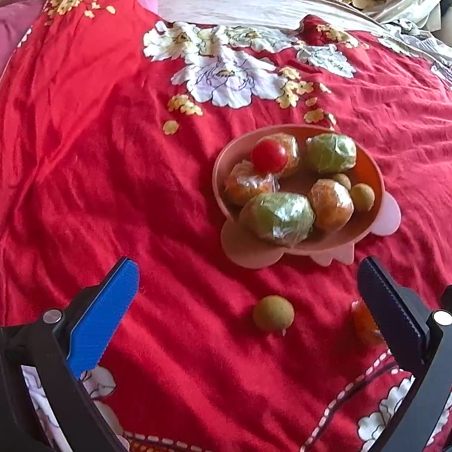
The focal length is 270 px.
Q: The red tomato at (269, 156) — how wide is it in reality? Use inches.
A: 1.1 in
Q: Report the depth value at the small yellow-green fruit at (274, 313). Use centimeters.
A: 15.8 cm
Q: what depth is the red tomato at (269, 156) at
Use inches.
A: 8.3 in
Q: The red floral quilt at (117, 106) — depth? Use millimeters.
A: 287 mm
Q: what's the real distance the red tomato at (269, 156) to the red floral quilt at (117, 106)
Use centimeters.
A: 19.9 cm
